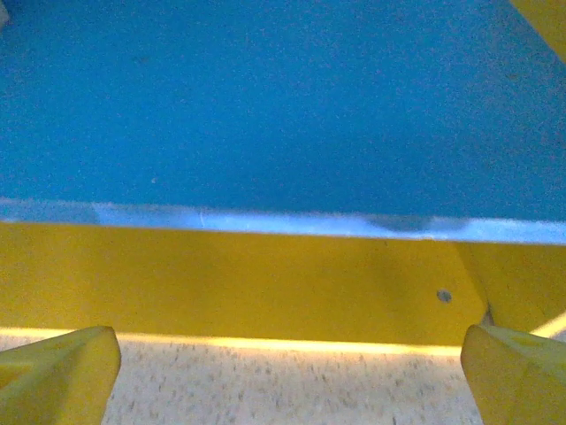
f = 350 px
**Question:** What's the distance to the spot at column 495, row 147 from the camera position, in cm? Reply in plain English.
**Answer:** The distance from the camera to the spot at column 495, row 147 is 13.6 cm.

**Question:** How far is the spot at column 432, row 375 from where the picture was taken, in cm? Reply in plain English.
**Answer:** The camera is separated from the spot at column 432, row 375 by 21.8 cm.

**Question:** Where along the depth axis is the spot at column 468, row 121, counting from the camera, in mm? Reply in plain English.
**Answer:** From where the picture was taken, the spot at column 468, row 121 is about 146 mm away.

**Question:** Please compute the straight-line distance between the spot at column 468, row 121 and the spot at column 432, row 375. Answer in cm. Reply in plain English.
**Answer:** The actual distance between the spot at column 468, row 121 and the spot at column 432, row 375 is close to 16.0 cm.

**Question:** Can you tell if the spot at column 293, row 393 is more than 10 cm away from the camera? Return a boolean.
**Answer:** true

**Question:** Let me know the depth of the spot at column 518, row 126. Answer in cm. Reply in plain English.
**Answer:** The spot at column 518, row 126 sits 14.5 cm from the camera.

